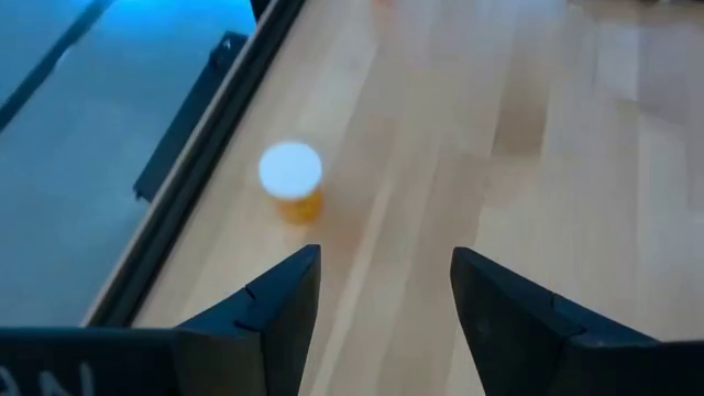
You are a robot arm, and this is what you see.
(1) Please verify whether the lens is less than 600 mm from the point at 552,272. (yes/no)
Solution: Yes.
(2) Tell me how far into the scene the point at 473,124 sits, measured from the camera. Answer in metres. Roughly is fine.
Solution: About 0.36 m.
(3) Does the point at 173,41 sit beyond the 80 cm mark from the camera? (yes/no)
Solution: Yes.
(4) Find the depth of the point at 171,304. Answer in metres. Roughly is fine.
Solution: About 0.28 m.
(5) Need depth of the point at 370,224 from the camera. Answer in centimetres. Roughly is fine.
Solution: About 31 cm.
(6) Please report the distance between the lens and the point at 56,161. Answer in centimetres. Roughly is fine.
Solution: About 130 cm.
